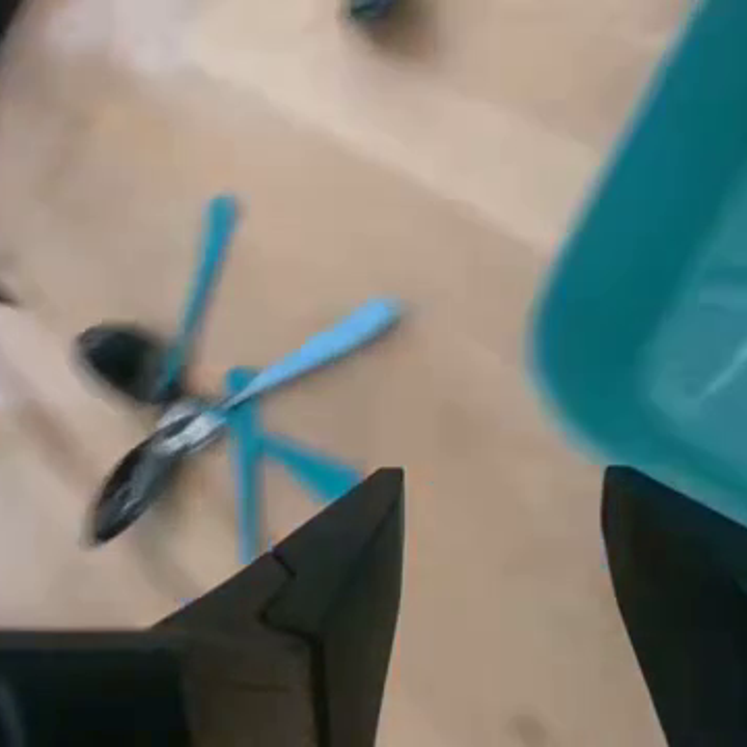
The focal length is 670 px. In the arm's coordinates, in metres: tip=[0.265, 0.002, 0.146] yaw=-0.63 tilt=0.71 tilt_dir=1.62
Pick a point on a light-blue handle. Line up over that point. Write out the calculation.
Light-blue handle: at (372, 320)
Spot straight below the gripper: (673, 494)
Error right in the picture ≈ -0.130 m
Error up in the picture ≈ 0.080 m
Picture right, in the arm's axes = (cos(yaw), sin(yaw)) = (cos(-0.63), sin(-0.63)) = (0.808, -0.589)
Picture up, in the arm's axes = (-sin(yaw), cos(yaw)) = (0.589, 0.808)
Move = error right * picture right + error up * picture up = -0.130 * (0.808, -0.589) + 0.080 * (0.589, 0.808) = (-0.058, 0.141) m
Target = tip + move = (0.265, 0.002) + (-0.058, 0.141) = (0.207, 0.143) m
Length of the move = sqrt((-0.058)^2 + 0.141^2) = 0.152 m
Lined up to begin with (within 0.02 m)? 0.152 >= 0.02, so no
